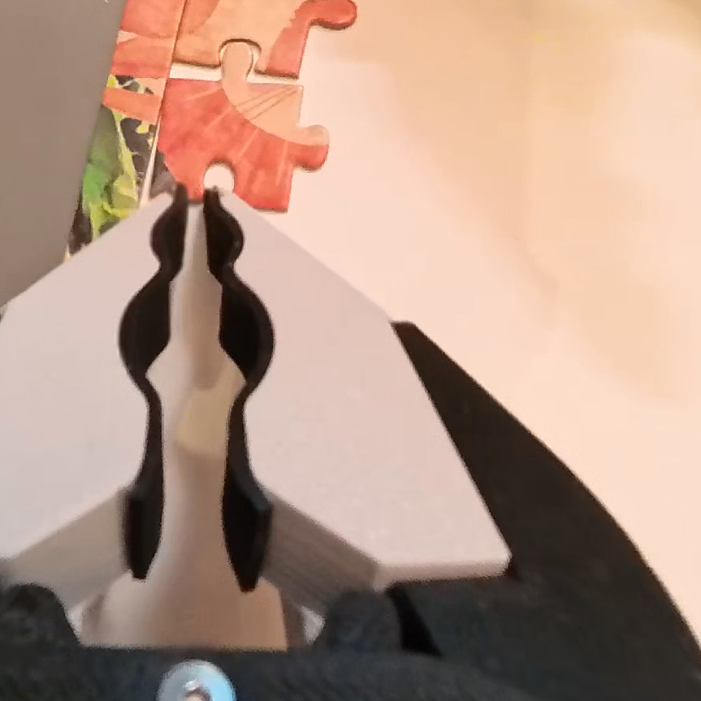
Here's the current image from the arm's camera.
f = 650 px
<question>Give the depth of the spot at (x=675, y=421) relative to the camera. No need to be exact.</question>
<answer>15 cm</answer>
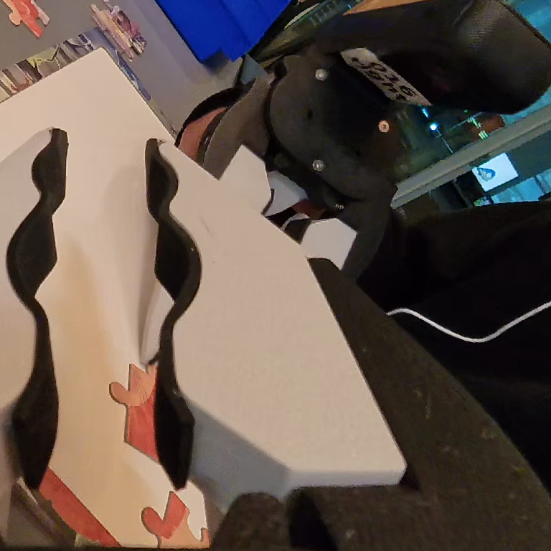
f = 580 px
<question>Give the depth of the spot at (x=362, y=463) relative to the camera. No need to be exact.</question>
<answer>7 cm</answer>
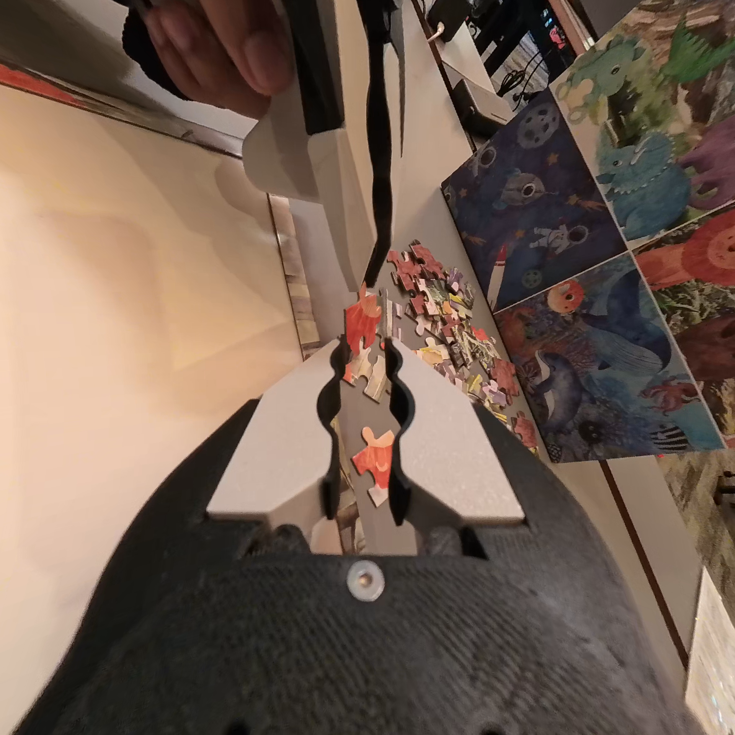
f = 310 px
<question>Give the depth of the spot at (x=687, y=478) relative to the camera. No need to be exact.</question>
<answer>270 cm</answer>
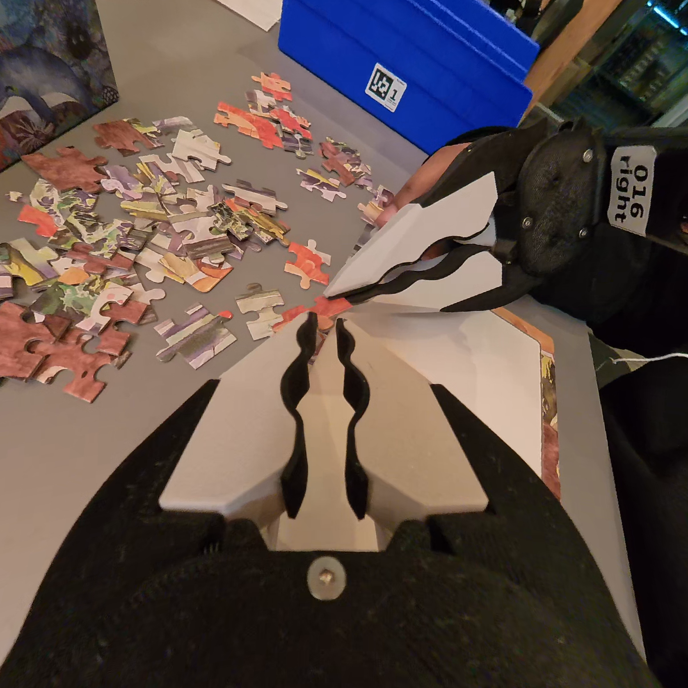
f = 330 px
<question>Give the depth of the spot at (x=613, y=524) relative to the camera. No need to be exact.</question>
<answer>25 cm</answer>
